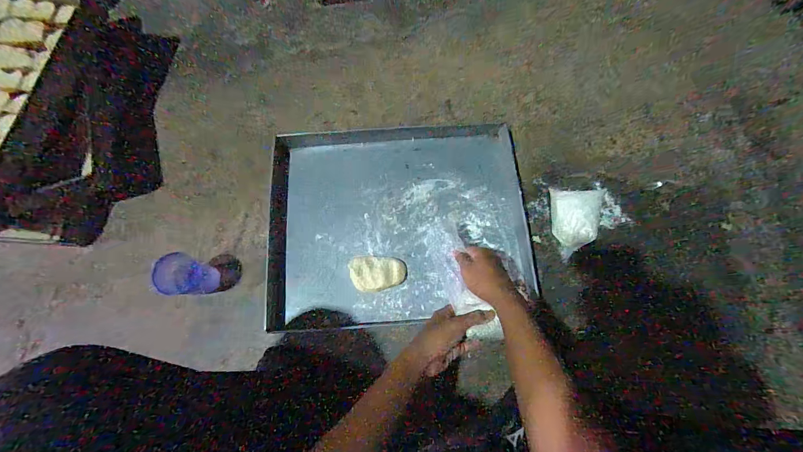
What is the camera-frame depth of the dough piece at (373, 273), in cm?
66.7
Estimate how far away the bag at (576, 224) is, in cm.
67.8
